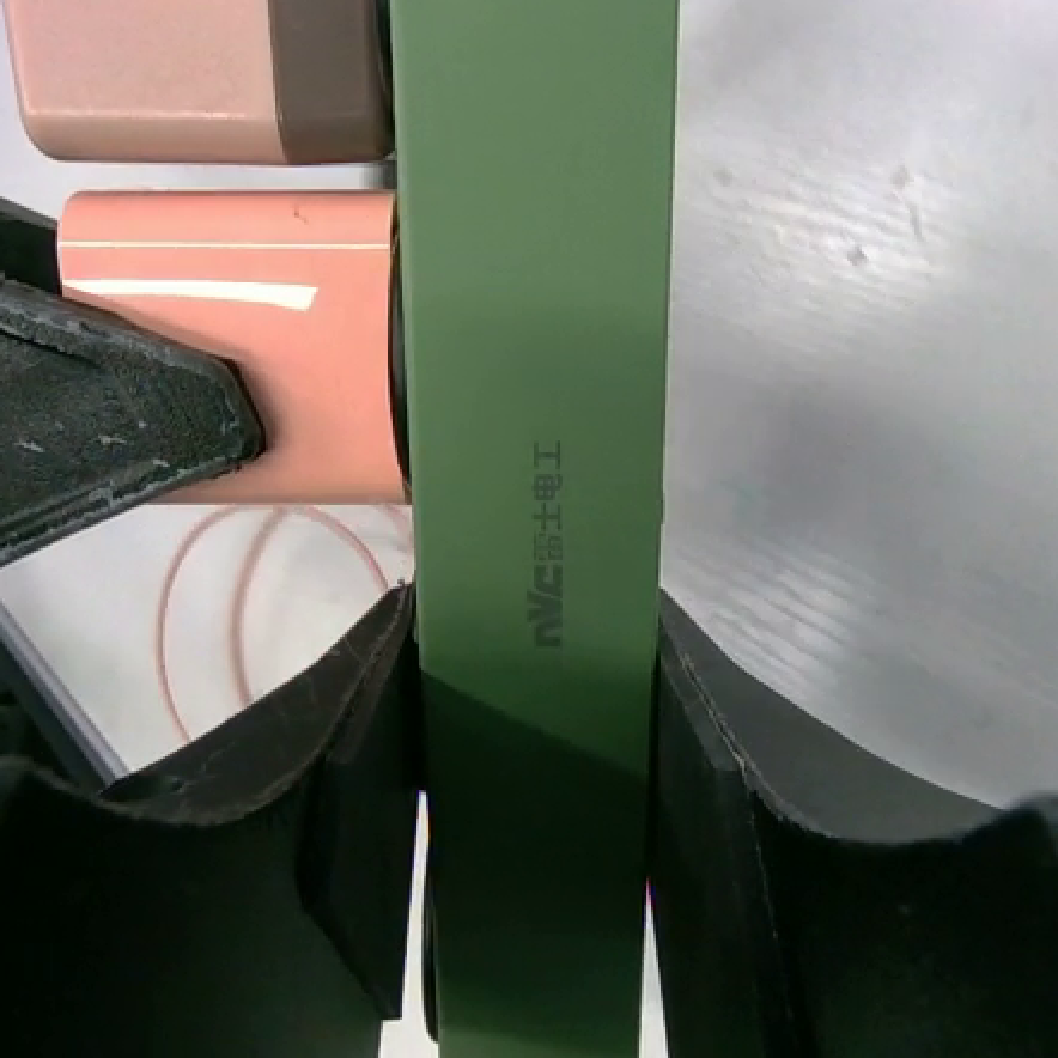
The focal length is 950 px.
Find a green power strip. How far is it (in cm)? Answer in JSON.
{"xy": [530, 15], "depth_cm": 8.7}
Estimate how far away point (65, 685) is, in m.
0.439
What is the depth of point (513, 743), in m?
0.112
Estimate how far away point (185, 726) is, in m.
0.375
